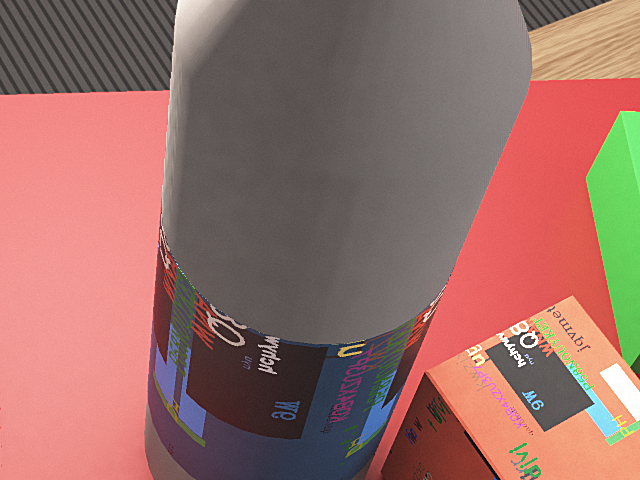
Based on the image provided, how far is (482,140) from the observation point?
31.0 cm

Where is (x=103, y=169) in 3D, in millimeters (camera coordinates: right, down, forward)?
(-93, -30, 577)

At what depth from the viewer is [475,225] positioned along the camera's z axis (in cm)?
58.8

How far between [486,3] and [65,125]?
32.6cm

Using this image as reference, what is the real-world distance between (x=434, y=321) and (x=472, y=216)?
211 millimetres

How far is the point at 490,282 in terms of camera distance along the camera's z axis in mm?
573

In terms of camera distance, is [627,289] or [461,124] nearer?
[461,124]

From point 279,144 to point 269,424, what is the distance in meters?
0.133

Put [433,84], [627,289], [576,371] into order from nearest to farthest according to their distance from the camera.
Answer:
[433,84] → [576,371] → [627,289]

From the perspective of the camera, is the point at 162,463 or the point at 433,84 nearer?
the point at 433,84

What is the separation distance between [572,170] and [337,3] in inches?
13.73

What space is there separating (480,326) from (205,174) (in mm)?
257

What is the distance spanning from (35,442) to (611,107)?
313 mm

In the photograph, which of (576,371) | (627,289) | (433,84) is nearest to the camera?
(433,84)

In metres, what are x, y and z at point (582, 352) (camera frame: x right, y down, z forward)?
(0.090, 0.039, 0.460)

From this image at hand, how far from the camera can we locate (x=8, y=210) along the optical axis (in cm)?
55.8

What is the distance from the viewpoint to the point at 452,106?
0.300m

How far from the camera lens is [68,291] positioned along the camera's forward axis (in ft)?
1.776

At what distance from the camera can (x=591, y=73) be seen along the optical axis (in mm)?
1304

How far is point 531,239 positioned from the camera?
0.588 metres

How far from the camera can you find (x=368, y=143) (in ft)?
0.976

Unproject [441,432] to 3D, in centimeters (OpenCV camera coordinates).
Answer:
(4.1, 6.5, 45.5)
